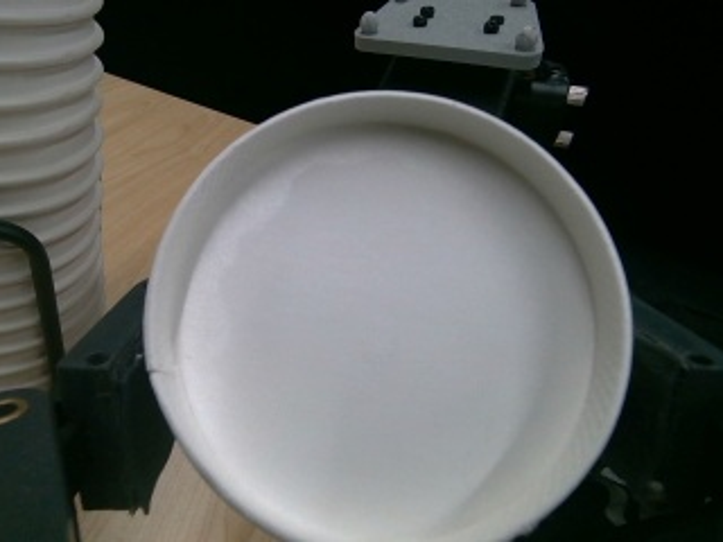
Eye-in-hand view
Prompt: Along the viewing direction, how far away is the point at 636,434?
Response: About 7.9 centimeters from the camera.

Prompt: Find out if the point at 482,95 is farther than 30 centimeters from the camera
Return a boolean.
Response: False

Prompt: Depth to the point at 525,278, please.
Response: Around 7.8 centimeters.

